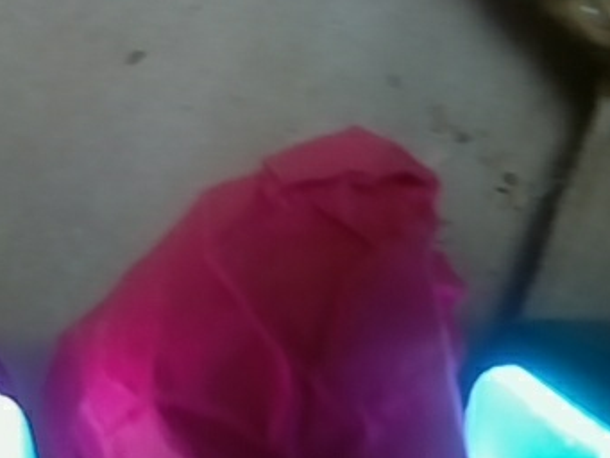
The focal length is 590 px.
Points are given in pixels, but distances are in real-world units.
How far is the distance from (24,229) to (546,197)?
0.245 feet

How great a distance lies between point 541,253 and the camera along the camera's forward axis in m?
0.089

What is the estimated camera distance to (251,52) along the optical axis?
79 millimetres

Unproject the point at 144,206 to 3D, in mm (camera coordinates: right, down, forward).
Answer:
(-22, -3, 81)

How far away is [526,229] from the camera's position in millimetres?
90

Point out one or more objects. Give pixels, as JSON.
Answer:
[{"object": "red paper", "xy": [272, 399]}]

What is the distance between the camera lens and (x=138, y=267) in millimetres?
82

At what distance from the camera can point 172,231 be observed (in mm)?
82

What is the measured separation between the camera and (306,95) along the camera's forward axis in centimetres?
8.1

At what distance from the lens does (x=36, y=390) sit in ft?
0.277

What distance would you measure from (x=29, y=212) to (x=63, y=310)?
0.015 meters

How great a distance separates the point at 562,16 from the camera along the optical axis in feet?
0.227

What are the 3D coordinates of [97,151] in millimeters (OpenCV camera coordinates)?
(-28, -11, 78)

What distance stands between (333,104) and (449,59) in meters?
0.017
